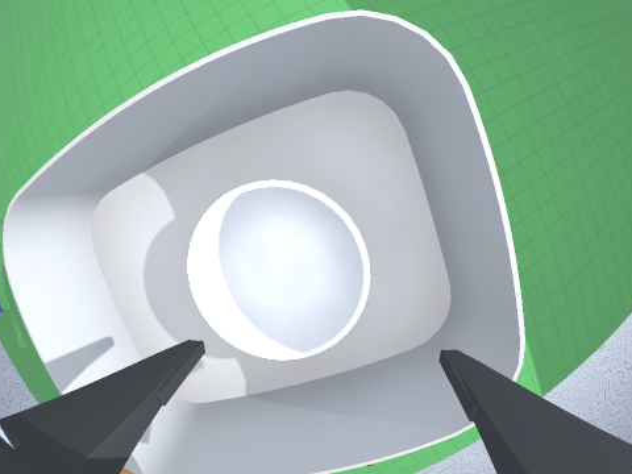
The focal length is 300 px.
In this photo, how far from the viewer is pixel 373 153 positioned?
148 mm

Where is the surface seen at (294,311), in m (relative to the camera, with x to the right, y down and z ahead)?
(-0.012, 0.040, 0.156)

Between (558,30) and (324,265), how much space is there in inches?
9.36

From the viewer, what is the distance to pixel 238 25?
142 mm

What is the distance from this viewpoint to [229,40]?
14.4 cm

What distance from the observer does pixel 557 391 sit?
1159 mm

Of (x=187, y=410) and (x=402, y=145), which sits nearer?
(x=402, y=145)

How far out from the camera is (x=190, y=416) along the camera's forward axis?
16.2 cm

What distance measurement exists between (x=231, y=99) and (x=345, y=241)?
0.266 ft

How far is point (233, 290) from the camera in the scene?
15.3 cm

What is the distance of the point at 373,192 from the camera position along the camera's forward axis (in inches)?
5.93

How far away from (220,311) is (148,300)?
0.063 m

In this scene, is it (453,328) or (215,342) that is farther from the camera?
(215,342)

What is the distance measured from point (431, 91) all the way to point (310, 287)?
11.0 cm

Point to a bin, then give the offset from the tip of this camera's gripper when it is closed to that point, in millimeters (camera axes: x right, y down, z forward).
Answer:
[327,133], offset (5, -92, 54)

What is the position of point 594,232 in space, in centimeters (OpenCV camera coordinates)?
(20.0, -0.3, 14.8)

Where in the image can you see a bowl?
(278,270)

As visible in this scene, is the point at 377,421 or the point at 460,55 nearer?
the point at 377,421

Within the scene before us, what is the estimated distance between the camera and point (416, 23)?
13.7cm
